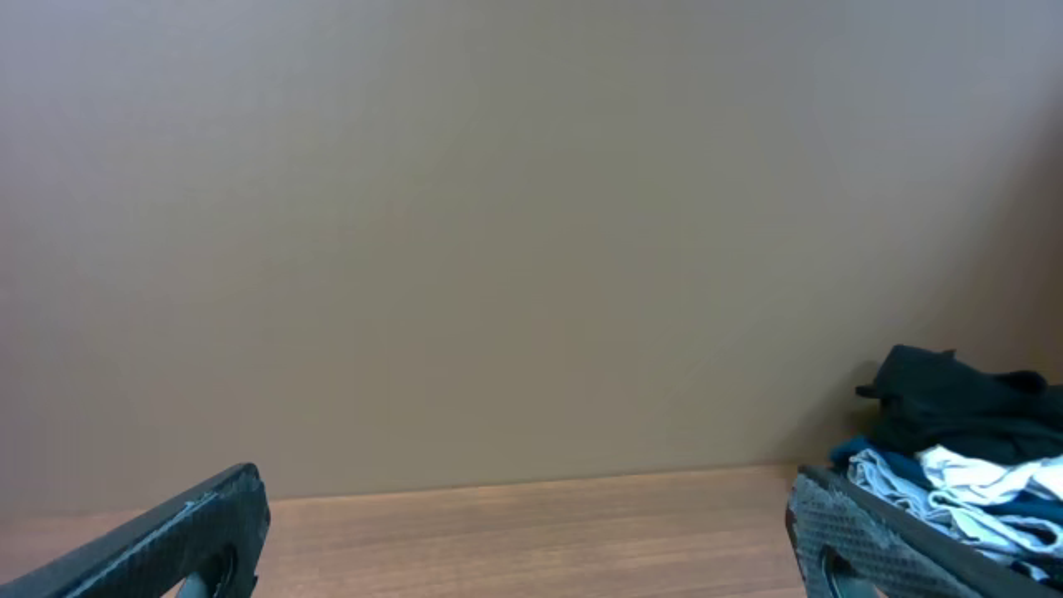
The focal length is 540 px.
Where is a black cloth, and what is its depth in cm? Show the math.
Position in the image: (957, 407)
Opposite edges: (956, 452), (965, 366)
Size in pixels = sqrt((965 - 956)^2 + (452 - 366)^2) = 86 px
Physical size ≈ 9.9 cm
Distance = focal length * physical size / size in pixels = 540 * 9.9 / 86 = 62.2 cm
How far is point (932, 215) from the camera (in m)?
0.705
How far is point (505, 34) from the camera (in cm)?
54.7
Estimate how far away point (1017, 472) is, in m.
0.531
